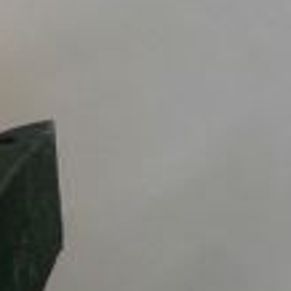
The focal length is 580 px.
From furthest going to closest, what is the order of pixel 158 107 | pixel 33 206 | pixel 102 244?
pixel 158 107, pixel 102 244, pixel 33 206

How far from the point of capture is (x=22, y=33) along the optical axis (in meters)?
0.201

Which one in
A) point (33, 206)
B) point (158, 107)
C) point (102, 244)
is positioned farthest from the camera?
point (158, 107)

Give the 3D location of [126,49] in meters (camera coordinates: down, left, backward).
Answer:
(-0.032, 0.006, -0.200)

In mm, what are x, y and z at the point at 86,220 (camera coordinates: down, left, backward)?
(22, 16, -168)

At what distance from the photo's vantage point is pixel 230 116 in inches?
7.46

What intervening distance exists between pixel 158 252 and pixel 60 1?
98 millimetres

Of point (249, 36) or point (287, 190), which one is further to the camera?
point (249, 36)

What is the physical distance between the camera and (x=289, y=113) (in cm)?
19.1

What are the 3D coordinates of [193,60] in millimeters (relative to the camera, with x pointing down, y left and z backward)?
(-29, -17, -200)

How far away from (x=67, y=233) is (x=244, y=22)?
0.329 feet

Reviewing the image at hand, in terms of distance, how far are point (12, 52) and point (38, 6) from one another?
2.1 centimetres

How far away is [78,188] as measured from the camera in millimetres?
173

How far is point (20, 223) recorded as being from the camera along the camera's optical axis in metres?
0.093

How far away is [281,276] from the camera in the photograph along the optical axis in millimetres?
163

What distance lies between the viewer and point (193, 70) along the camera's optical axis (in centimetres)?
19.8

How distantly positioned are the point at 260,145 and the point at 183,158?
2.6cm

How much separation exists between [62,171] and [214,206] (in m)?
0.047

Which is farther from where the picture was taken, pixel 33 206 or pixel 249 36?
pixel 249 36

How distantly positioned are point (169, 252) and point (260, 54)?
80 mm

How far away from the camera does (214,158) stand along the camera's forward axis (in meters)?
0.181

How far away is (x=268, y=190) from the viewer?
0.579 ft
